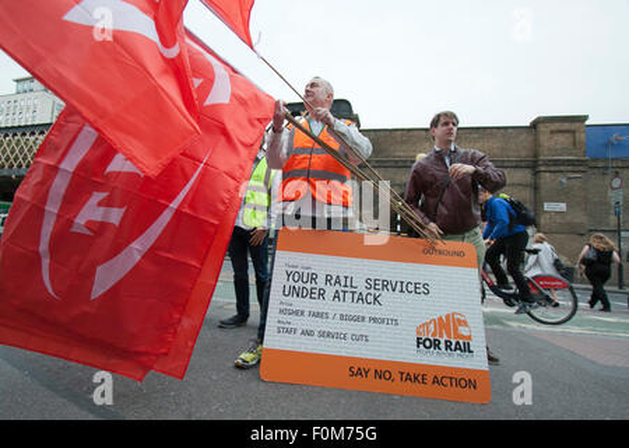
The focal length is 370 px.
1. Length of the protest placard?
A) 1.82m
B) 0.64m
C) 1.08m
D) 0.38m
C
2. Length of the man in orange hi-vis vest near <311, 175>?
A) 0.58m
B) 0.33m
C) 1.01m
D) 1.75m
D
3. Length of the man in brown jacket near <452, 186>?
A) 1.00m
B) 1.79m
B
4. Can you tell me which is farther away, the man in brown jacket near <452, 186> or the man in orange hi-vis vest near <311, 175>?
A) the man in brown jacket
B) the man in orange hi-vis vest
A
